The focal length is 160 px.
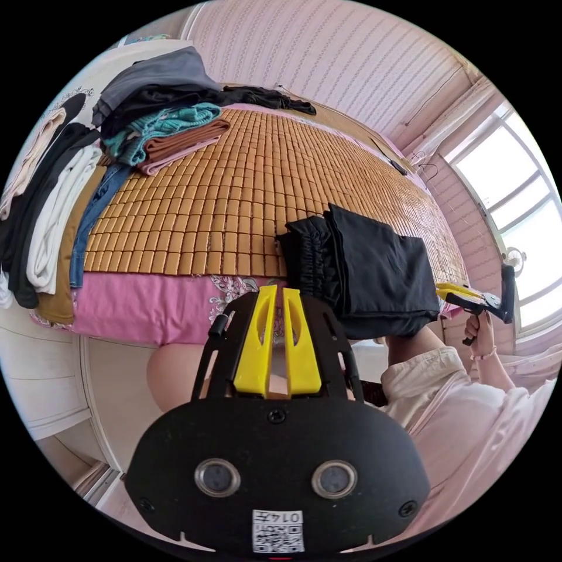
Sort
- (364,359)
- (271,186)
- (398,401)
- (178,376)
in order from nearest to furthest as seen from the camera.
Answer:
(178,376) → (398,401) → (271,186) → (364,359)

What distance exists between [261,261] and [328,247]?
132mm

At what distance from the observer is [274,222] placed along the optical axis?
1.150ft

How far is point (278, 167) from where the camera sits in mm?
421

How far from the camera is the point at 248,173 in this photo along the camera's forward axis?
371mm

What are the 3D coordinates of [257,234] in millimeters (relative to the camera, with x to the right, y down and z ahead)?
(-52, -106, 325)

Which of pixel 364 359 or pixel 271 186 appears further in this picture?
pixel 364 359

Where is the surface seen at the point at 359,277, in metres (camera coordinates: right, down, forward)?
(0.160, -0.019, 0.322)

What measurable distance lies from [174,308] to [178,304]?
11 mm

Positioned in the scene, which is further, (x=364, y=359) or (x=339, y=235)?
(x=364, y=359)

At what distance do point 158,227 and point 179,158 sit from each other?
0.848 feet

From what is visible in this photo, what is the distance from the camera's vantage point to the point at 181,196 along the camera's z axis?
296 mm

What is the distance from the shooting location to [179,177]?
1.018 feet

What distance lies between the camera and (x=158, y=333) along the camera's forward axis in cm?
23.5

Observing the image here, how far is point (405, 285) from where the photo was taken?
38.8 cm

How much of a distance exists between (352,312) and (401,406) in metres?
0.249

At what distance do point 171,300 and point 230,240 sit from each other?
0.153 m

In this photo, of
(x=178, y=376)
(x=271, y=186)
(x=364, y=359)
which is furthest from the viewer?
(x=364, y=359)

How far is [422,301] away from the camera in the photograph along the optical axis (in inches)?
15.99

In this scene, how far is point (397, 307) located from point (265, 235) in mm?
360

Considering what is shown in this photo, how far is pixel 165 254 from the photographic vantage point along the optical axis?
25.7 cm

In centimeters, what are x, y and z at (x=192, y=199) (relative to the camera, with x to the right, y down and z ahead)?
(-20.1, -19.4, 30.5)

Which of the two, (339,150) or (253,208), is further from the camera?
(339,150)
